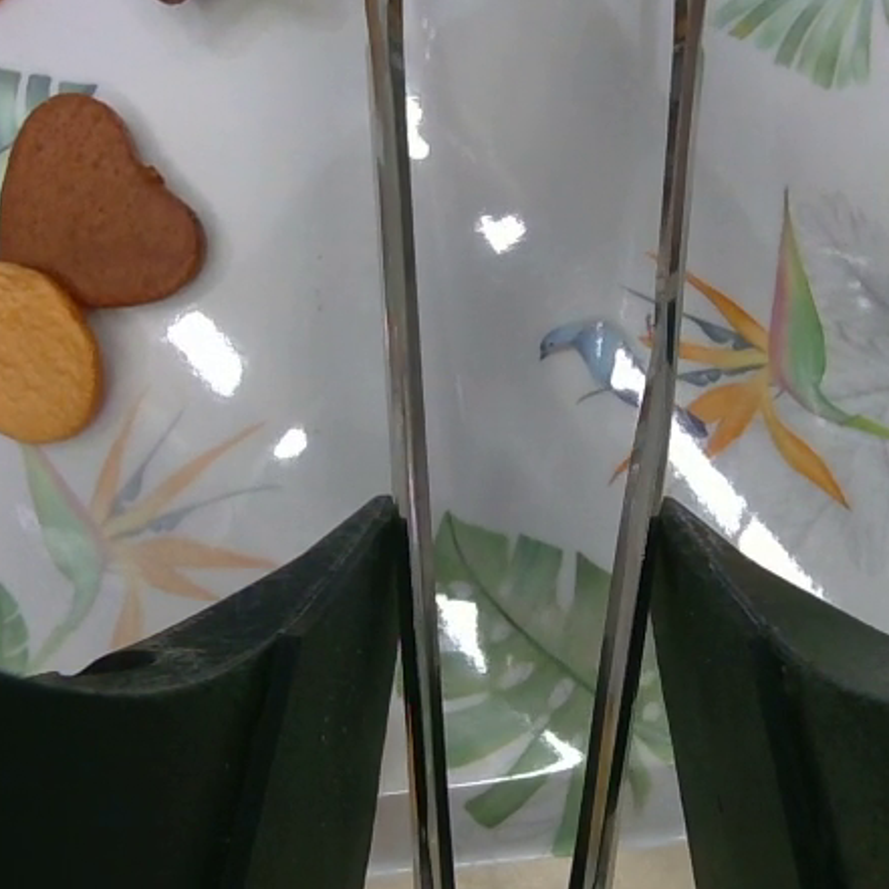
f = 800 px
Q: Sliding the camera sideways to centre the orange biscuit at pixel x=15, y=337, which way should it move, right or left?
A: Left.
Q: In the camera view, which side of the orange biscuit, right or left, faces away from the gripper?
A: Left.
